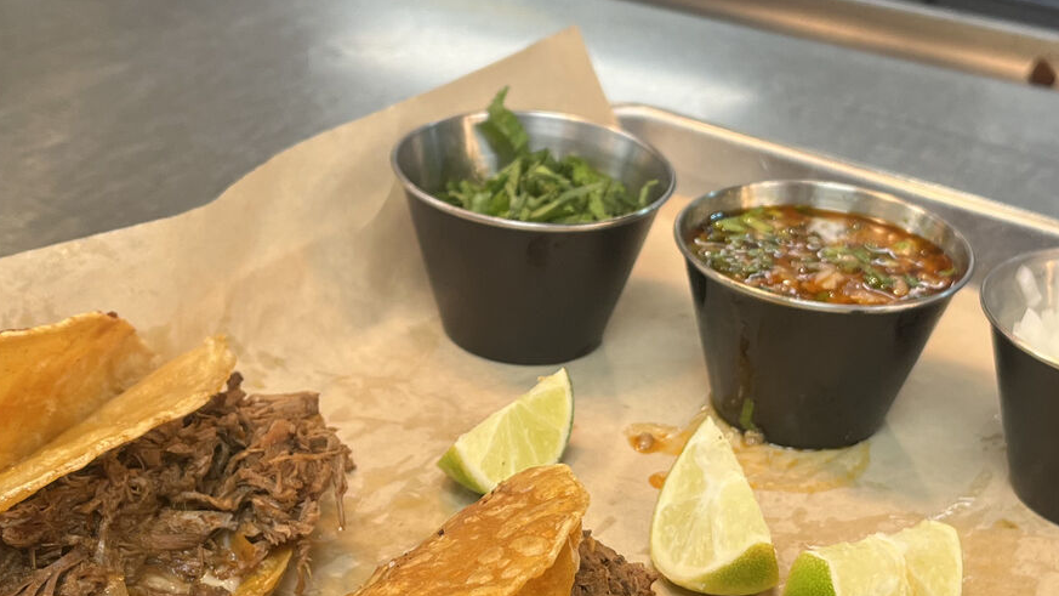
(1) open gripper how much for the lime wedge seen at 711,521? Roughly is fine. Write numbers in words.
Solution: twenty-five millimetres
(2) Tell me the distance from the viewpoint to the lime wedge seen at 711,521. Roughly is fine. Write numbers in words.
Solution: four hundred ninety-one millimetres
